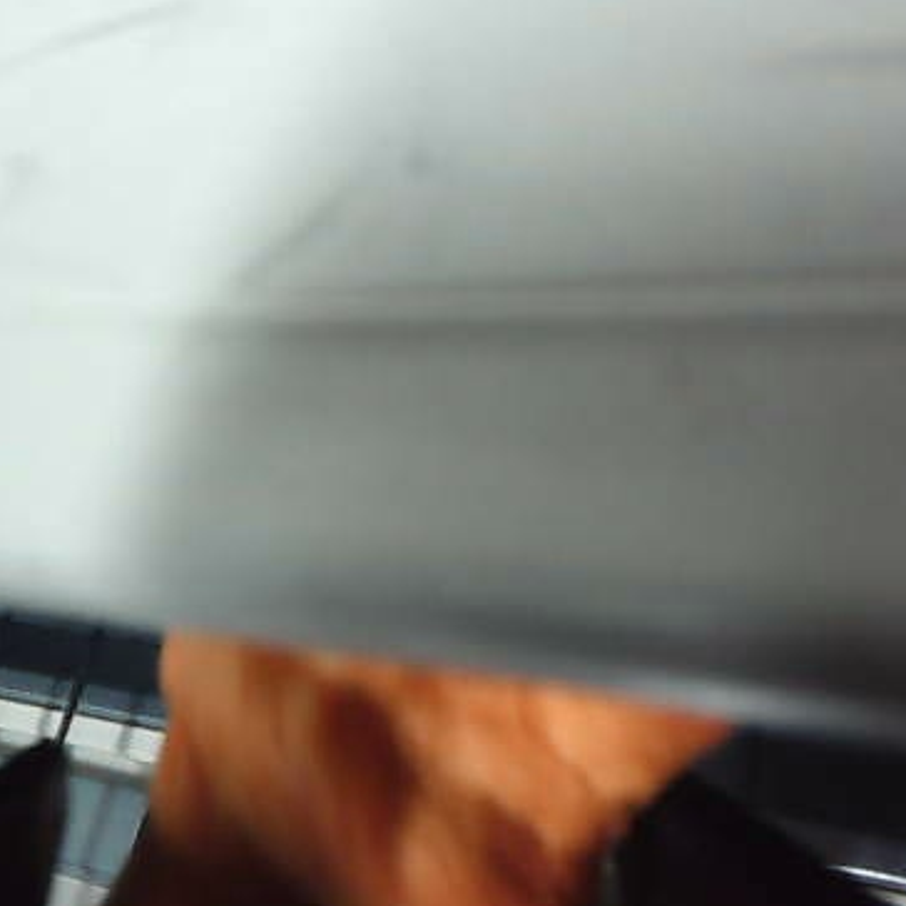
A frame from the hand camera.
The distance separating the golden-orange bread located at [372, 847] from the fingertips is three centimetres.
